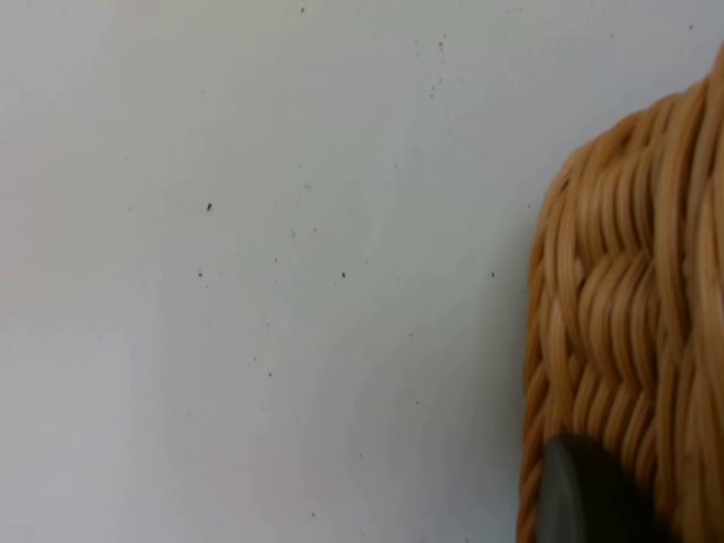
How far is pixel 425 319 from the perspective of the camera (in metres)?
0.163

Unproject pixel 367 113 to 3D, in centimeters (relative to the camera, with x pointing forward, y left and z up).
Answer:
(14.8, 0.0, 3.6)

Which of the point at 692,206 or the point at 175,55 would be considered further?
the point at 175,55

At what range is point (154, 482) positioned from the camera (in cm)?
14.2

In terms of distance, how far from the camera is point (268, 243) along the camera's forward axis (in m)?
0.143

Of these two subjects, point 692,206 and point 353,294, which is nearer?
point 692,206

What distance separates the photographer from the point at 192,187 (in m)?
0.135

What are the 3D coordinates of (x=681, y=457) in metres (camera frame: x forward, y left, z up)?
(0.095, -0.043, -0.023)

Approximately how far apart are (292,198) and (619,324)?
69mm

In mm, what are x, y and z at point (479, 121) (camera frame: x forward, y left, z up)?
(159, -26, 37)

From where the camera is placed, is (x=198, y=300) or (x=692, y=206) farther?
(x=198, y=300)

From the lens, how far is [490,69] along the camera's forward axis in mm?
159

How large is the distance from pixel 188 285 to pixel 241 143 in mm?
30

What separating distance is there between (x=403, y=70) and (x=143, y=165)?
0.058 m

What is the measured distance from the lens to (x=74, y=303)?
130mm

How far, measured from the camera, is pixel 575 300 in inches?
4.82

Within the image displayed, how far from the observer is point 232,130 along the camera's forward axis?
0.447ft

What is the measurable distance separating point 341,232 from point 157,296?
0.132ft

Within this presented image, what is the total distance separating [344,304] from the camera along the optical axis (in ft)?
0.503

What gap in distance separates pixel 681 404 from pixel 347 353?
0.255 feet
